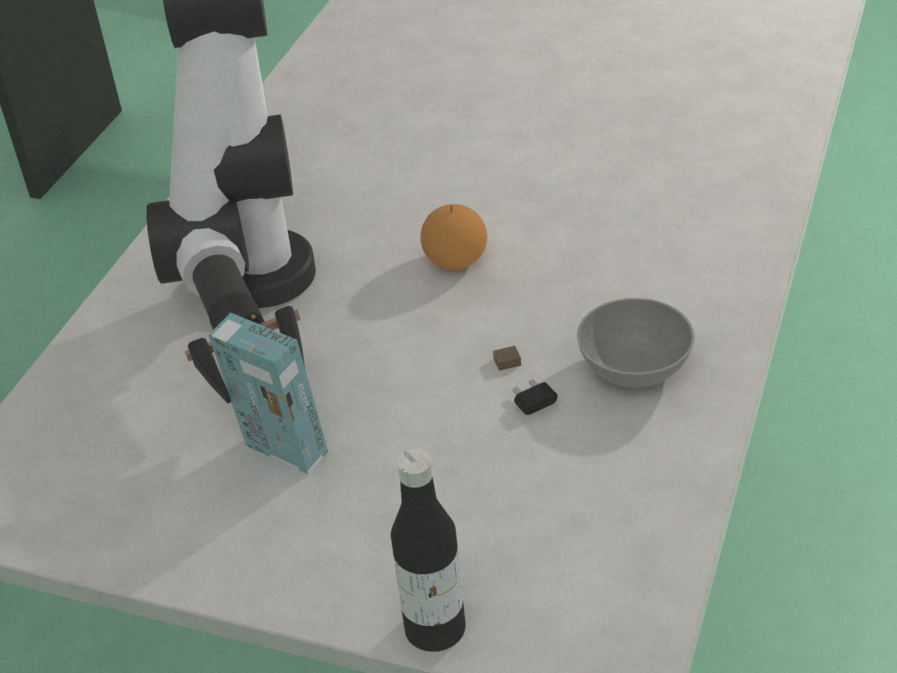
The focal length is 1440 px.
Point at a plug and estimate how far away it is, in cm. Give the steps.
Position in the image: (534, 397)
Edges: (516, 403), (550, 387)
Size in the image = sqrt((550 - 516)^2 + (403 - 387)^2) = 38 px
True size ≈ 4.4 cm
Depth = focal length * true size / size in the image = 1440 * 4.4 / 38 = 166.7 cm
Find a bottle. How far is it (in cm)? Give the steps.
Position in the image: (426, 559)
Edges: (393, 555), (456, 546)
Size in the image = sqrt((456 - 393)^2 + (555 - 546)^2) = 64 px
True size ≈ 5.8 cm
Depth = focal length * true size / size in the image = 1440 * 5.8 / 64 = 130.5 cm
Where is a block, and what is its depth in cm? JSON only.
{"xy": [507, 357], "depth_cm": 167.1}
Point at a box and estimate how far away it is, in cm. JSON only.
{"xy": [269, 392], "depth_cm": 149.2}
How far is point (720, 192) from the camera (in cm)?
190.8
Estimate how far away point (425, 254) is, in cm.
181.0
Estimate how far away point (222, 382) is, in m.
1.544
